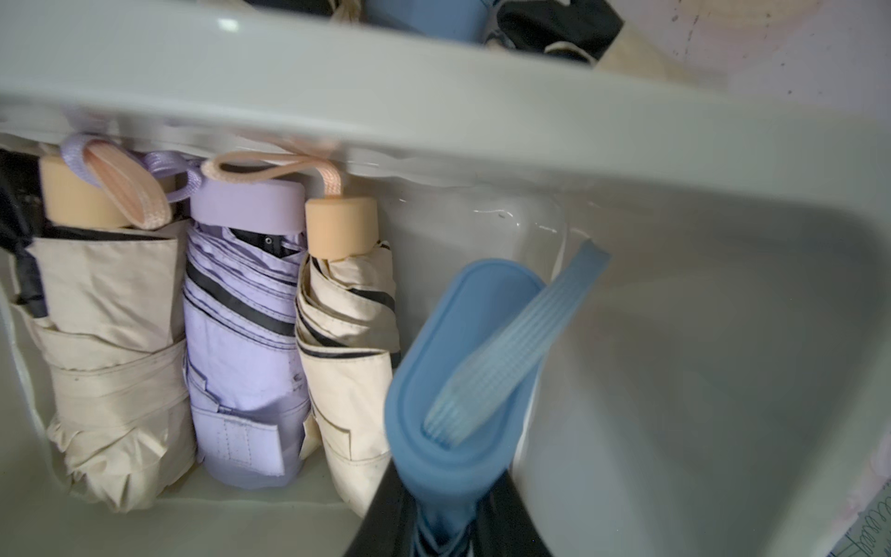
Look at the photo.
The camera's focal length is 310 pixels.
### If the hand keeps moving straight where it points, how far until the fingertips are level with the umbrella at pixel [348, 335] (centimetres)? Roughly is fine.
5 centimetres

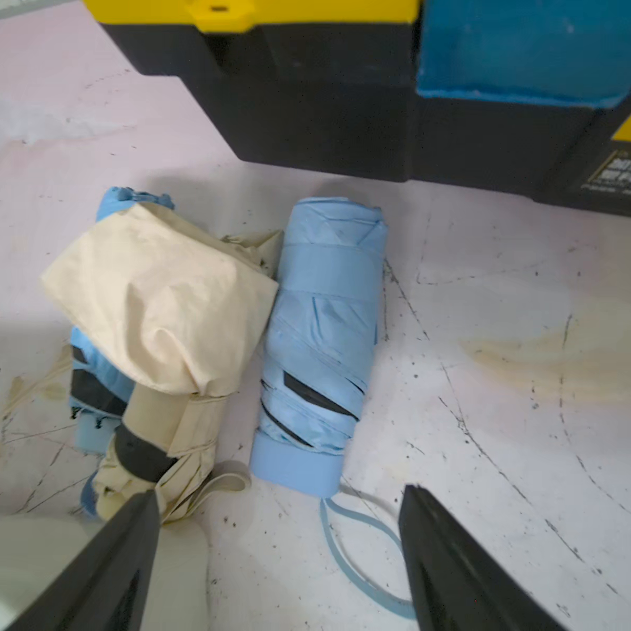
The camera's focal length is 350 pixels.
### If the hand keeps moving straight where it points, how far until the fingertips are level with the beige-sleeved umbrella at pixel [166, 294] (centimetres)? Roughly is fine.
9 centimetres

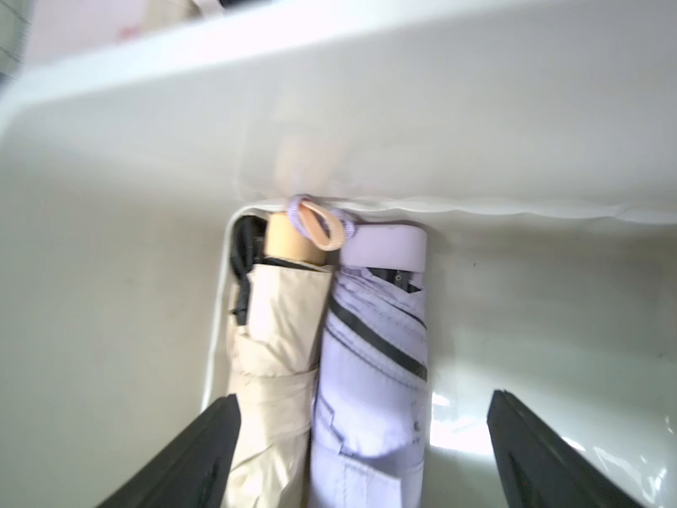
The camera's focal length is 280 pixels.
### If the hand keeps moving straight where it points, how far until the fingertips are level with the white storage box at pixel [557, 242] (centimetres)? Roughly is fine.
9 centimetres

